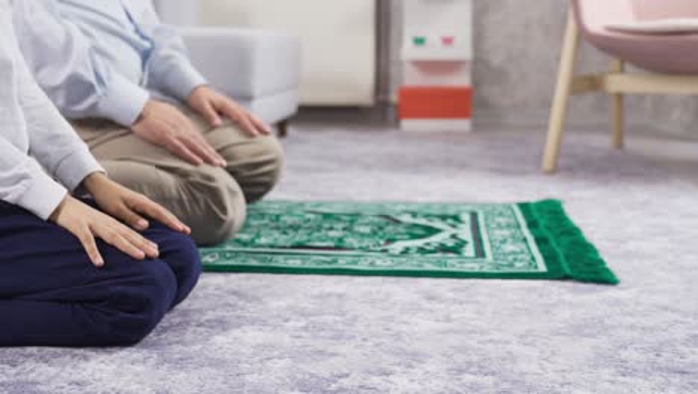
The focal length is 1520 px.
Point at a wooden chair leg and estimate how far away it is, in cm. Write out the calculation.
Position in the image: (561, 96)
Opposite edges: (549, 172), (571, 11)
Span in pixels = √((571 − 549)² + (172 − 11)²) = 162 px
Physical span ≈ 44.2 cm
Depth = focal length × physical span / span in pixels = 1520 × 44.2 / 162 = 414.7 cm
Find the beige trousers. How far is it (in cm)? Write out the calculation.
Position in the image: (187, 179)
Opposite edges: (73, 126), (269, 190)
Span in pixels = √((269 − 73)² + (190 − 126)²) = 206 px
Physical span ≈ 41.3 cm
Depth = focal length × physical span / span in pixels = 1520 × 41.3 / 206 = 304.7 cm
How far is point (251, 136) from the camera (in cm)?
333.3
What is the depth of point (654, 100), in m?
5.53
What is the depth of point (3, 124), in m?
2.50
